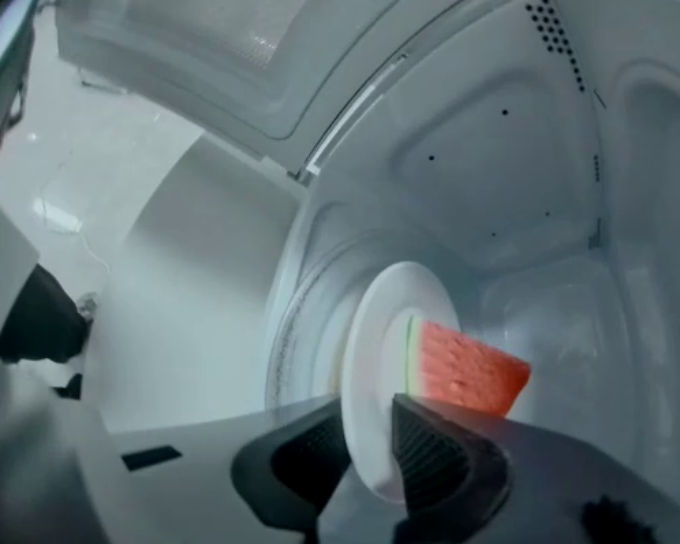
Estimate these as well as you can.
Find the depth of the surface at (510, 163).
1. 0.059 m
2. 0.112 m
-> 2. 0.112 m
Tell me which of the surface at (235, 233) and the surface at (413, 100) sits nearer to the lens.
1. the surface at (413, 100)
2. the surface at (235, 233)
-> 1. the surface at (413, 100)
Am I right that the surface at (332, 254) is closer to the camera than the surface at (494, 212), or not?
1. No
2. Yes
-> 2. Yes
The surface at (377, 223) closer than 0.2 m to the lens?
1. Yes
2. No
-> 1. Yes
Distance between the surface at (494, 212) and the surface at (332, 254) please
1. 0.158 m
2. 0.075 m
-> 1. 0.158 m
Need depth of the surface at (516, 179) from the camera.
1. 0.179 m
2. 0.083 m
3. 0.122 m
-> 3. 0.122 m
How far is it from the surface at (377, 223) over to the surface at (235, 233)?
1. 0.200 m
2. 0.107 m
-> 2. 0.107 m
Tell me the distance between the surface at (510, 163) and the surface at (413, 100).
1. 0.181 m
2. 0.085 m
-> 2. 0.085 m
